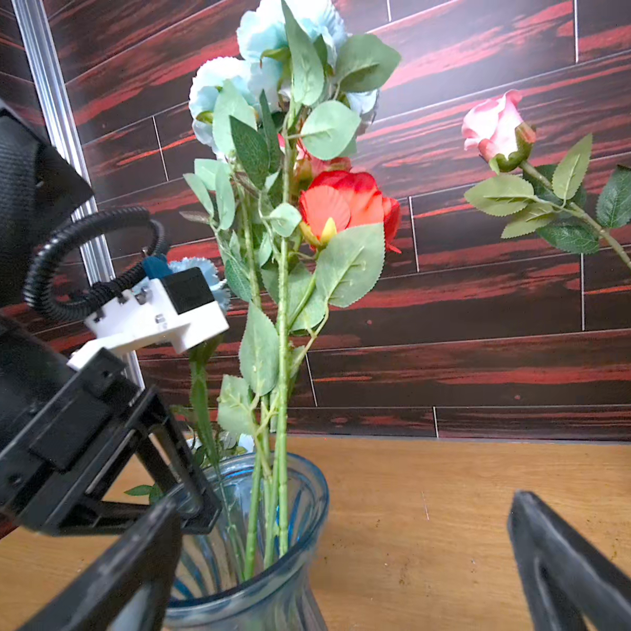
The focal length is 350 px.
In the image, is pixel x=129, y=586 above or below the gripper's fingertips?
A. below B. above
A. below

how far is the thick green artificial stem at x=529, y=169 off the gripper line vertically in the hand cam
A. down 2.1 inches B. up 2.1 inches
B. up 2.1 inches

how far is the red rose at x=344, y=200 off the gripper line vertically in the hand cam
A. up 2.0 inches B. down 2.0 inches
A. up 2.0 inches

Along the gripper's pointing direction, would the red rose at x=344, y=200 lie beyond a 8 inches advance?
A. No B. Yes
A. No

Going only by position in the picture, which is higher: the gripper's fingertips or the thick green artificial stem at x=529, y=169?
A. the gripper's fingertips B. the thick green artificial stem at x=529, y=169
B. the thick green artificial stem at x=529, y=169

